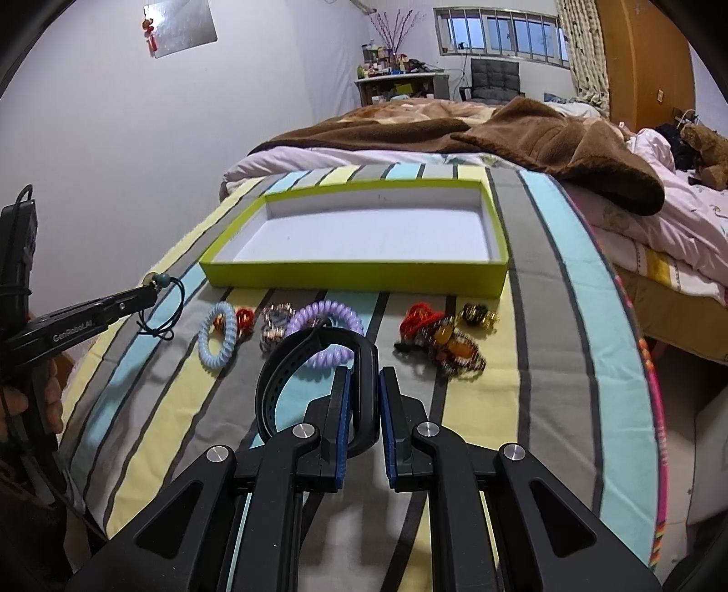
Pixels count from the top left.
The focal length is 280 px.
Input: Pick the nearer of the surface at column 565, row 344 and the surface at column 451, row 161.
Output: the surface at column 565, row 344
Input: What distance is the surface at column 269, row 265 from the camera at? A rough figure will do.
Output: ~22cm
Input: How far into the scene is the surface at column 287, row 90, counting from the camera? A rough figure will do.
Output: ~139cm
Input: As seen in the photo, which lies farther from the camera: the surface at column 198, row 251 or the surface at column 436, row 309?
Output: the surface at column 198, row 251
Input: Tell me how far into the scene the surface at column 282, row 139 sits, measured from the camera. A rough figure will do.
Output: ~72cm
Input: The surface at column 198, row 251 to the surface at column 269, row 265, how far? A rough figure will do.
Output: ~20cm
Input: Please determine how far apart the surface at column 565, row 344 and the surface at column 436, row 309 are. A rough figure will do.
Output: ~10cm
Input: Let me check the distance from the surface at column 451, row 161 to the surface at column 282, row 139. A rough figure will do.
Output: ~52cm
